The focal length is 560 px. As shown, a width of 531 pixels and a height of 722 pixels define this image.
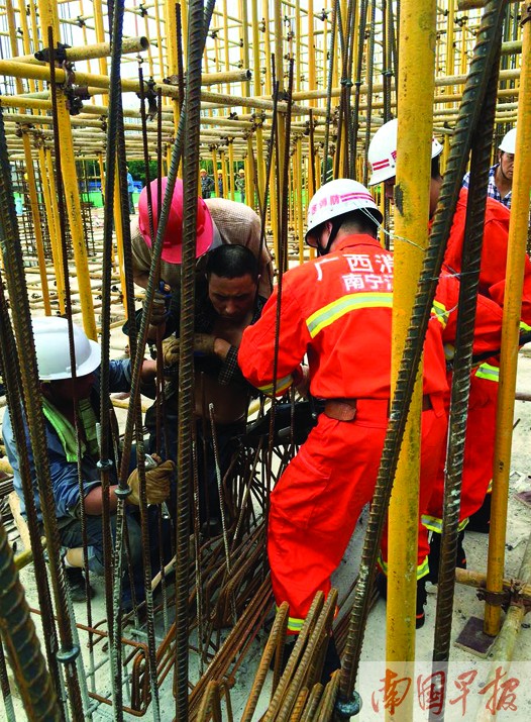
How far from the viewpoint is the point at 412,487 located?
4.15 feet

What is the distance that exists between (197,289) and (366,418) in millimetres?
1402

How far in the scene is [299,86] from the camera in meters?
8.00

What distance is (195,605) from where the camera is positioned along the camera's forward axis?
272 centimetres

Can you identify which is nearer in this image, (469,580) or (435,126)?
(469,580)

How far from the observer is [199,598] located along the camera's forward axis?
7.23 feet

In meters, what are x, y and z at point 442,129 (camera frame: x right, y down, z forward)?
(2.12, -2.77, 6.75)

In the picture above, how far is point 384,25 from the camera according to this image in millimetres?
3260

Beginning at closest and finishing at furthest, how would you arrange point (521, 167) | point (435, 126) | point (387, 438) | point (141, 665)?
1. point (387, 438)
2. point (521, 167)
3. point (141, 665)
4. point (435, 126)

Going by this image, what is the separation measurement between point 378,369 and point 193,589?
55.2 inches

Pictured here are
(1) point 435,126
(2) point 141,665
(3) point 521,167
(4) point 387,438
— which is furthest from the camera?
(1) point 435,126

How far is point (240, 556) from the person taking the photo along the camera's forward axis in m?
2.79

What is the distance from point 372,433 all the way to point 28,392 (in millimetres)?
1467

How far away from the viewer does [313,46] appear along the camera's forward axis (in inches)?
288

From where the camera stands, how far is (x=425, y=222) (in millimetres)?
1109

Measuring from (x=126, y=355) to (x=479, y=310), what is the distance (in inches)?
188

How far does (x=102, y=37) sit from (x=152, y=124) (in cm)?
127

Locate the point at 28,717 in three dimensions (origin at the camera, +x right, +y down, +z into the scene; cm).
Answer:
(-27, 41, 64)

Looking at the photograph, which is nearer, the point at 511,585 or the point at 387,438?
the point at 387,438

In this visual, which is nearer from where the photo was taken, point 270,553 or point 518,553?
point 270,553

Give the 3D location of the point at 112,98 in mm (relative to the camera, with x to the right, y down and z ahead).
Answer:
(-344, -591, 1270)

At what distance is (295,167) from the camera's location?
871 centimetres

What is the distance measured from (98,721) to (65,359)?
1.54 metres
